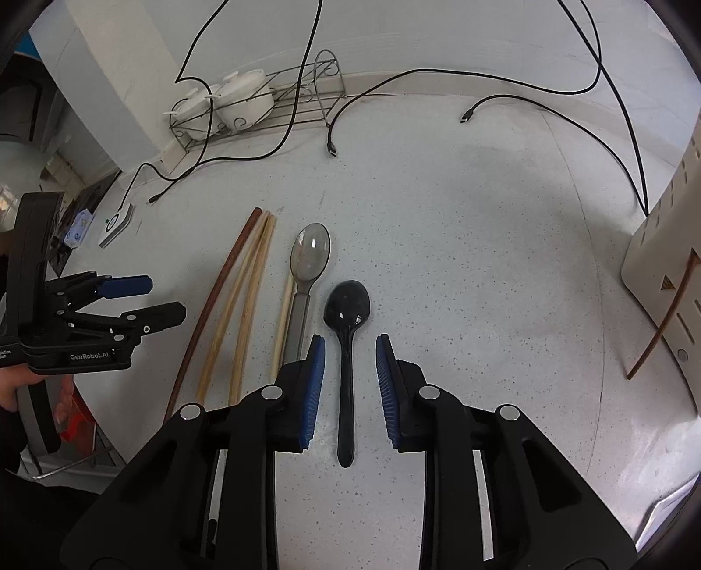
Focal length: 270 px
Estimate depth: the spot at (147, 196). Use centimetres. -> 38.0cm
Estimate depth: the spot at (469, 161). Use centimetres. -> 23.0cm
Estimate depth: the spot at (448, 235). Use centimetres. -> 19.6cm
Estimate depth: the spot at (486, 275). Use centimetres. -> 17.4cm
